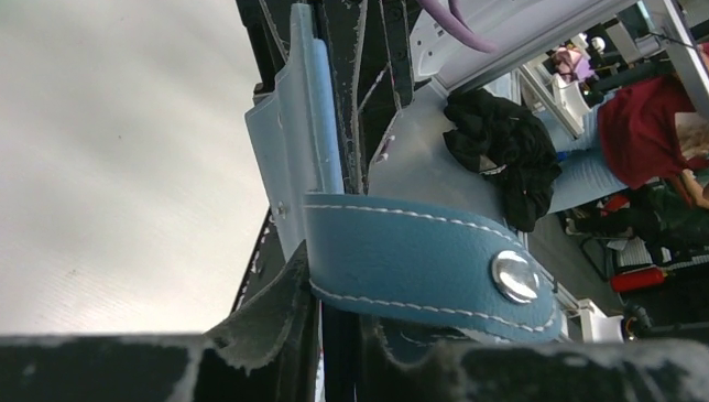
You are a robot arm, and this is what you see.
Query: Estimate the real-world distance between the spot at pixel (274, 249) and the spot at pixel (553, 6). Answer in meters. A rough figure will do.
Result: About 0.65 meters.
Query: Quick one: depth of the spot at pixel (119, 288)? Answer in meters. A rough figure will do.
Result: About 0.39 meters.
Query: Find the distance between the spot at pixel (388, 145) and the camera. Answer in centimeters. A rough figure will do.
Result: About 75 centimeters.
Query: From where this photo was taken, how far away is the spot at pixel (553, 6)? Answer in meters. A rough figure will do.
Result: About 0.82 meters.
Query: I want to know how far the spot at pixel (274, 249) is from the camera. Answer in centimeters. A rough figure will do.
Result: About 53 centimeters.
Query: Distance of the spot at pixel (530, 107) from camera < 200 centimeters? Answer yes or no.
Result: Yes.
